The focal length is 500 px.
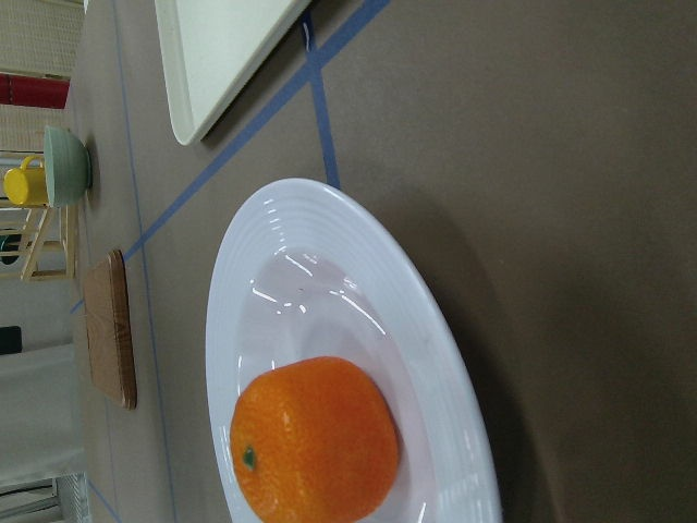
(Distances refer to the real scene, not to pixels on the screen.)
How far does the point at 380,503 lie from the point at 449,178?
0.131m

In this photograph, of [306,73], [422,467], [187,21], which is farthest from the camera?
[187,21]

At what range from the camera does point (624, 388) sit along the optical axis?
0.136 m

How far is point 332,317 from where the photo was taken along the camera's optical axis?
0.236 m

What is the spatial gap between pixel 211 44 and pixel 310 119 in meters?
0.143

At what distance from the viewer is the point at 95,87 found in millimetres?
734

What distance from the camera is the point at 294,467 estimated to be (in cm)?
17.6

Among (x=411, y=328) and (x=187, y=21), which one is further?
(x=187, y=21)

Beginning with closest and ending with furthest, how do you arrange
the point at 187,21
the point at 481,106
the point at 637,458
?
1. the point at 637,458
2. the point at 481,106
3. the point at 187,21

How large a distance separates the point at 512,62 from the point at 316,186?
0.079m

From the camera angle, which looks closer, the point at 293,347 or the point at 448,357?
the point at 448,357

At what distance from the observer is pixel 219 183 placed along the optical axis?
368 millimetres

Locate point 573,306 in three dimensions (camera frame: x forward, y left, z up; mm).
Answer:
(147, -65, -14)

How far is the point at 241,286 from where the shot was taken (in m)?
0.272

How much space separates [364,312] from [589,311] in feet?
0.309

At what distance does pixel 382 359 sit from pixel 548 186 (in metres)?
0.095

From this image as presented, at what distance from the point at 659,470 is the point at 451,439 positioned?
0.053m

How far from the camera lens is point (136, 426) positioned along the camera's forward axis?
2.224 ft

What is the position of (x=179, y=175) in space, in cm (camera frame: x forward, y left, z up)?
(44.4, 15.1, 7.4)

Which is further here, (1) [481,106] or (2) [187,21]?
(2) [187,21]

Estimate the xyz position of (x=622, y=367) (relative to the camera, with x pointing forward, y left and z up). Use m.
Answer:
(0.136, -0.074, -0.029)

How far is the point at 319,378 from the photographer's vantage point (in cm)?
20.3

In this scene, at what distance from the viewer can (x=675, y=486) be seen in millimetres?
127
